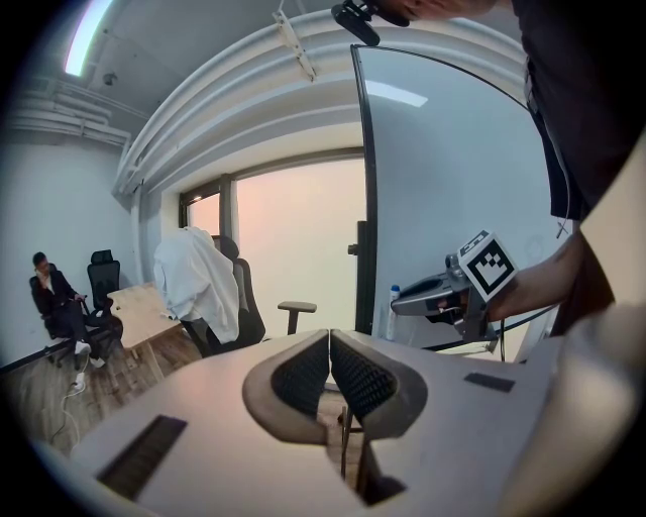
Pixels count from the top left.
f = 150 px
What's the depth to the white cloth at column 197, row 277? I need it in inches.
19.7
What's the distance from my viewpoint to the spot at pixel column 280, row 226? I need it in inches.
47.9
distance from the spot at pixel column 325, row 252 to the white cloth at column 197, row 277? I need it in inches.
32.8
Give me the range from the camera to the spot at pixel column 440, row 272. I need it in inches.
11.4
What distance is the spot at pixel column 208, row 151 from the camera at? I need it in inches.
37.3
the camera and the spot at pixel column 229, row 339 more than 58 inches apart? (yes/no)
no
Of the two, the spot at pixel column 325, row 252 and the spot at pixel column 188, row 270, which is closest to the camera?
spot at pixel column 188, row 270
